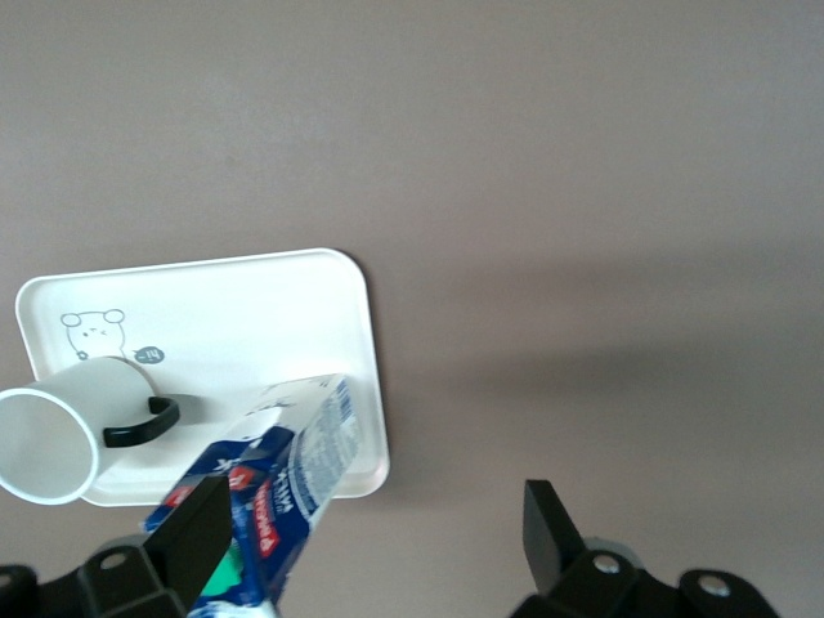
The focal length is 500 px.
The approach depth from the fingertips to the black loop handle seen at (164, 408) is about 250 mm.
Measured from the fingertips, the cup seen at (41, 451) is 385 mm away.
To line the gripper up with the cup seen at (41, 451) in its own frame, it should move 293 mm to the left and 83 mm down.
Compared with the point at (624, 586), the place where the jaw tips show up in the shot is higher.
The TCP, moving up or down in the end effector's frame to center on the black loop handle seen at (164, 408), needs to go 52 mm down.
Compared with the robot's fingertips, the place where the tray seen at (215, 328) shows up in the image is higher.
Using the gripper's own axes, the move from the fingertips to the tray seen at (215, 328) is 156 mm to the left, 15 mm up and 262 mm forward.
